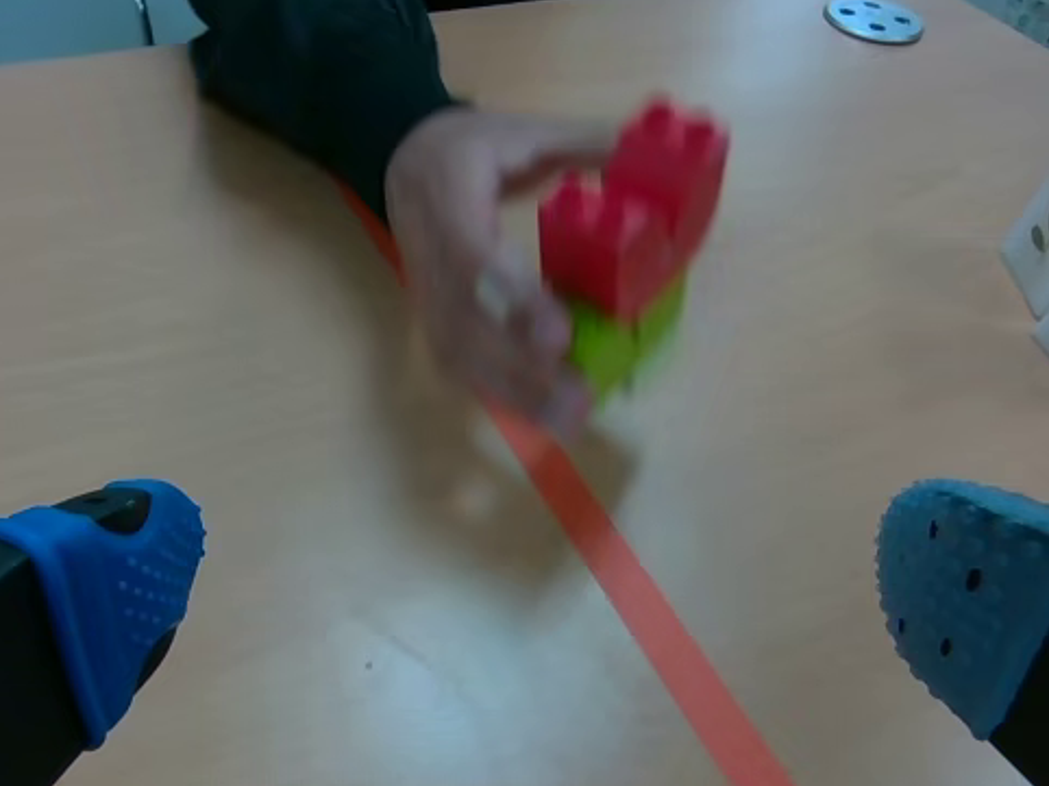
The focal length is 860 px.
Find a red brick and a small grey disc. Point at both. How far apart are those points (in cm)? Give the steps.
Red brick: pixel (638, 210), depth ≈ 26.3 cm
Small grey disc: pixel (873, 20), depth ≈ 58.9 cm
Difference in the image plane ≈ 32.9 cm
Depth difference = 58.9 - 26.3 = 32.6 cm
Distance = √(difference in the image plane² + depth difference²) = √(32.9² + 32.6²) = 46.3 cm
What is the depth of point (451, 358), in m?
0.31
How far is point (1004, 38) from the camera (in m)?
0.60
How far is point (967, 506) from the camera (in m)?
0.09
